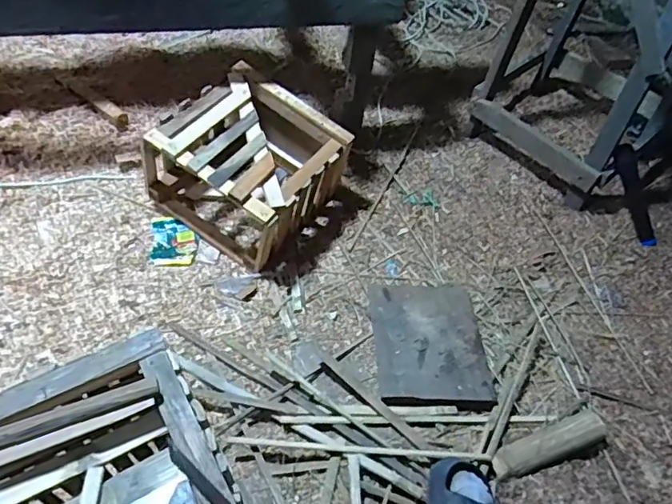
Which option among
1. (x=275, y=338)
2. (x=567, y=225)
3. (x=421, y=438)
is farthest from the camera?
(x=567, y=225)

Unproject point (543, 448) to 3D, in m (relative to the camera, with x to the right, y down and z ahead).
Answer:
(0.349, 0.330, 0.900)

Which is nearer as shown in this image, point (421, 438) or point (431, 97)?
point (421, 438)

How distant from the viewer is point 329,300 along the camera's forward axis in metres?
1.097

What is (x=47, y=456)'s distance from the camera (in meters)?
0.637

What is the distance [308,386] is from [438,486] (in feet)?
0.871

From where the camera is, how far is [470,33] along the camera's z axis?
1.929m

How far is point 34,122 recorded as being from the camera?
1.199m

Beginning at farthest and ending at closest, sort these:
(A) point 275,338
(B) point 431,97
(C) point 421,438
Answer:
1. (B) point 431,97
2. (A) point 275,338
3. (C) point 421,438

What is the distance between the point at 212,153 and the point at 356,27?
410 millimetres

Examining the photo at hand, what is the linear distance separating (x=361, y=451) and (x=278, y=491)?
0.144 meters

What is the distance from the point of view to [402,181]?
1.364 meters

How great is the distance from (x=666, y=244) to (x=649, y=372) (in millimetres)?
381

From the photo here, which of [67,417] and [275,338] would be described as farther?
[275,338]

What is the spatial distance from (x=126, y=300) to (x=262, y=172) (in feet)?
1.204

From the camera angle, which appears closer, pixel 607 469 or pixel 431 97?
pixel 607 469

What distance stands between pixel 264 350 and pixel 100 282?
36.1 cm

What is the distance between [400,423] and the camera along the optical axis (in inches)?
35.97

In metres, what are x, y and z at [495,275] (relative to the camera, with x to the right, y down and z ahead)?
(0.353, 0.052, 1.186)

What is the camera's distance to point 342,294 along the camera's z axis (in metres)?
1.113

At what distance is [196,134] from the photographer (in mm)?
1023

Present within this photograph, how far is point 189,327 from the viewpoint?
1031 millimetres

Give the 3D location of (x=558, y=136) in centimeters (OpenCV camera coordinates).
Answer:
(64.0, -33.2, 153.9)
